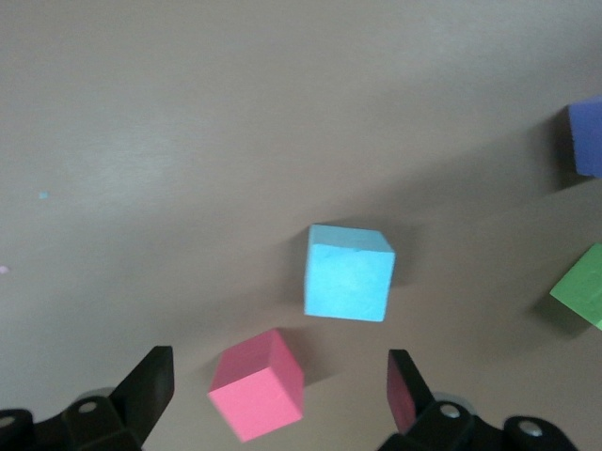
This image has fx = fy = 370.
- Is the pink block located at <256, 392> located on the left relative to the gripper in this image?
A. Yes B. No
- A
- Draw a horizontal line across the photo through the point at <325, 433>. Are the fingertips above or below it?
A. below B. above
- B
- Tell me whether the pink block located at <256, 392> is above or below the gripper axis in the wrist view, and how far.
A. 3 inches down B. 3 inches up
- A
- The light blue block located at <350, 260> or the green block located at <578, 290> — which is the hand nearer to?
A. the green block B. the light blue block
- B
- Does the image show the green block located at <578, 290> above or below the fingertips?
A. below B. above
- B
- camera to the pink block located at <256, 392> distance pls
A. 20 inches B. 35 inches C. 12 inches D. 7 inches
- C
